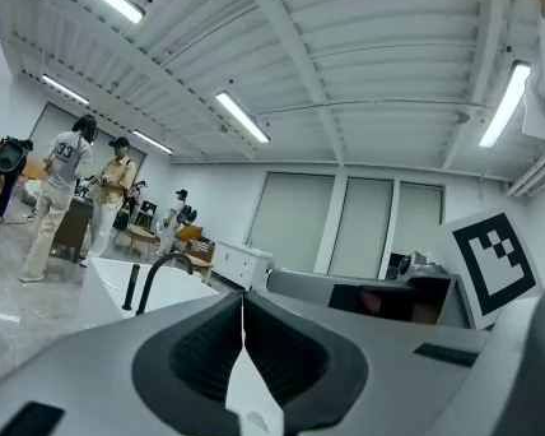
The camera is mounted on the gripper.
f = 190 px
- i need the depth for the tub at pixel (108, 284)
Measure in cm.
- Approximately 70.1 cm.
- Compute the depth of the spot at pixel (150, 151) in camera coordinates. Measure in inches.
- Approximately 175.4 in.
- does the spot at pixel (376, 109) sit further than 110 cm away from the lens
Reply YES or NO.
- YES.
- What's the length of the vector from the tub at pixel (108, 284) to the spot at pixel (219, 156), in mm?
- Approximately 4780 mm.
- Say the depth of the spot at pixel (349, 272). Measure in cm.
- Approximately 322.2 cm.
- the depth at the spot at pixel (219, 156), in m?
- Approximately 4.966 m.
